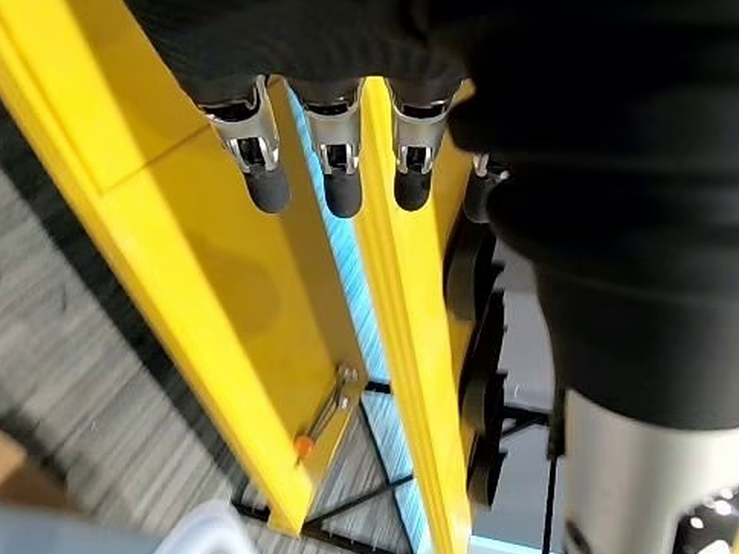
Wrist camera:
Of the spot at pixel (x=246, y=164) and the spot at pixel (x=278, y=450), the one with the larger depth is the spot at pixel (x=278, y=450).
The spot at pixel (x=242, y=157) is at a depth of 15.0 cm.
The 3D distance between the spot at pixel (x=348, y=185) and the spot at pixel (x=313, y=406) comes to 84.6 cm.
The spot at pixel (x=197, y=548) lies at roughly 31.2 cm from the camera.
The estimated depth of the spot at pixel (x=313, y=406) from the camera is 96.6 cm.
